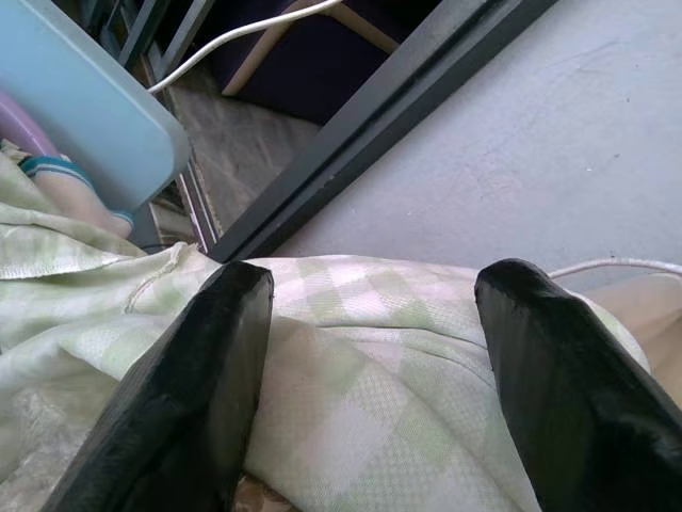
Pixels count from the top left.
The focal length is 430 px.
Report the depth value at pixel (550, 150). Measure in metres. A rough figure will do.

About 0.50 m from the camera.

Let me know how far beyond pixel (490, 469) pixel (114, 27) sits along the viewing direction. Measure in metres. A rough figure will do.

1.13 m, approximately.

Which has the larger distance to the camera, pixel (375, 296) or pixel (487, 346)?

Pixel (375, 296) is the farther one.

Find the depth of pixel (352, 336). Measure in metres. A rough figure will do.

It's 0.11 m away.

